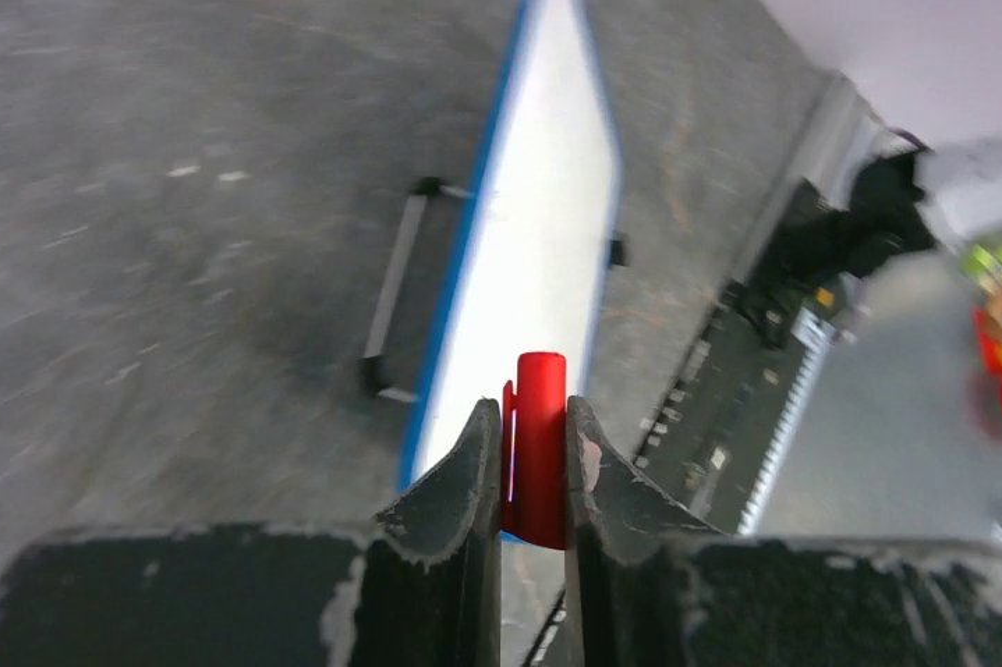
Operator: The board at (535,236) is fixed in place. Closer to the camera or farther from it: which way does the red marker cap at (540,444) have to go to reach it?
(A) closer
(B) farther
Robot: (B)
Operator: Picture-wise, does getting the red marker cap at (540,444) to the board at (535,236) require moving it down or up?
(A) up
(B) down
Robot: (A)
